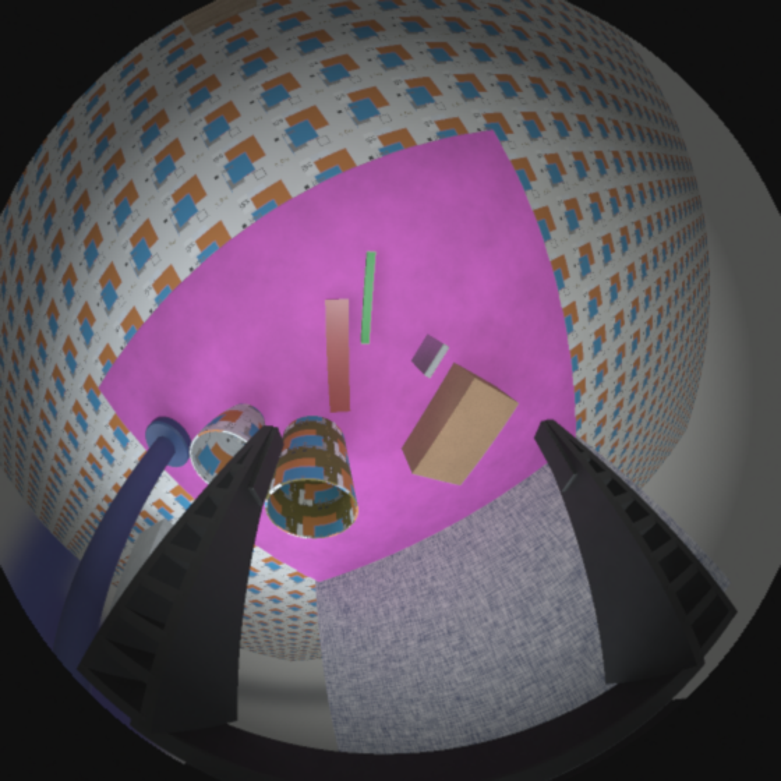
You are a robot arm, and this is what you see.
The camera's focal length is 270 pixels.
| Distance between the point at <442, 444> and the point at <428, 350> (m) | 0.129 |
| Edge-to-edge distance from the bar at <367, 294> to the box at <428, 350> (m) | 0.066 |
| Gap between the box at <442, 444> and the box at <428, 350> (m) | 0.051 |
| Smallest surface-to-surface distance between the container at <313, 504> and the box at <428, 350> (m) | 0.139 |
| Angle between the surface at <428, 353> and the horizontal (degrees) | 89 |
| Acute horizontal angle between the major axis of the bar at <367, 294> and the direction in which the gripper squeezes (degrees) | 85 |
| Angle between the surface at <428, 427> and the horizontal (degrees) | 90 |
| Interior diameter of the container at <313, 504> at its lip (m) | 0.101 |
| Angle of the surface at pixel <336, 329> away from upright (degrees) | 90 |
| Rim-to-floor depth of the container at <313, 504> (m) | 0.130 |
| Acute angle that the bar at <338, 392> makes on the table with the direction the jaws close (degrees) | 88 |
